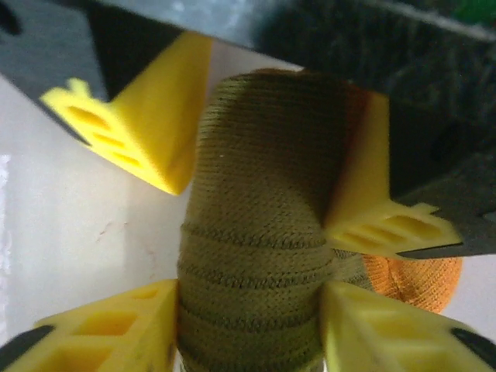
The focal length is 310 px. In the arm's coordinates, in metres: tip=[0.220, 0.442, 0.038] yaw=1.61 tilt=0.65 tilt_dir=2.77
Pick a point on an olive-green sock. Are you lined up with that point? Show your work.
Olive-green sock: pixel (256, 256)
Where the gripper would land, going straight down: (250, 294)
Offset right in the image ≈ -0.004 m
Offset up in the image ≈ 0.014 m
Image right, in the arm's axes = (cos(yaw), sin(yaw)) = (cos(1.61), sin(1.61)) = (-0.039, 0.999)
Image up, in the arm's axes = (-sin(yaw), cos(yaw)) = (-0.999, -0.039)
Move = offset right × image right + offset up × image up = -0.004 × (-0.039, 0.999) + 0.014 × (-0.999, -0.039) = (-0.014, -0.005) m
New position = tip + move = (0.220, 0.442) + (-0.014, -0.005) = (0.206, 0.437) m
Distance to move = √((-0.014)² + (-0.005)²) = 0.015 m
Lined up (within 0.02 m)? 0.015 < 0.02, so yes
